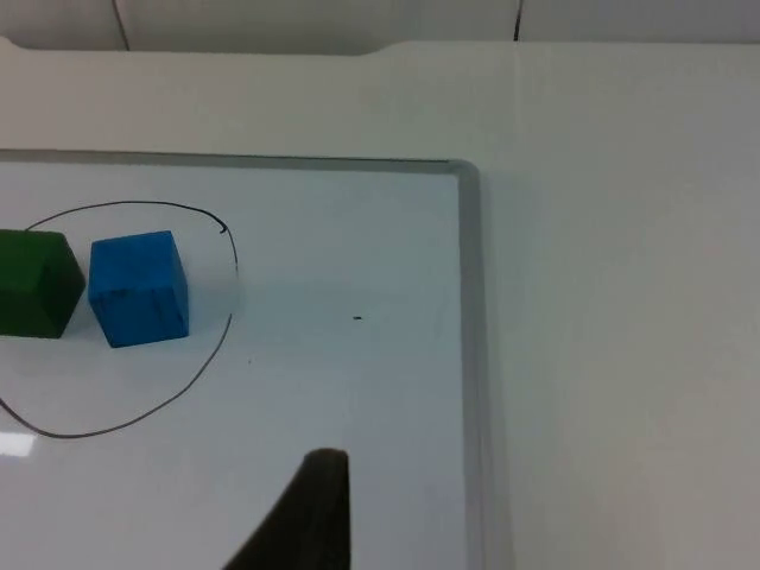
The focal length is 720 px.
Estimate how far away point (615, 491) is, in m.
0.40
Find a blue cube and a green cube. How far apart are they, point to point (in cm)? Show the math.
Blue cube: at (138, 284), depth ≈ 43.0 cm
Green cube: at (40, 273), depth ≈ 44.3 cm
Offset across the image ≈ 6.3 cm
Depth offset = 44.3 - 43.0 = 1.3 cm
Distance = √(offset across the image² + depth offset²) = √(6.3² + 1.3²) = 6.4 cm
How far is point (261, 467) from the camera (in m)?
0.41
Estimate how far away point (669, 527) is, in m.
0.39
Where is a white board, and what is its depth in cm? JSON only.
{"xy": [339, 246], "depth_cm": 52.6}
